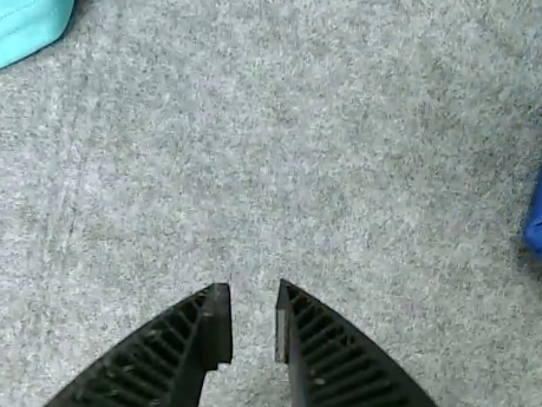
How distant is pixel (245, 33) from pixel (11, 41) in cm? 10.4 cm
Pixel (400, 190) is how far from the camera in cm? 26.1 cm
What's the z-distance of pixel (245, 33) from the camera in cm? 24.5 cm
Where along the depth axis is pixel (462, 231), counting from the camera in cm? 26.5 cm
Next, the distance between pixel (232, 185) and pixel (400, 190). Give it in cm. 8.1 cm
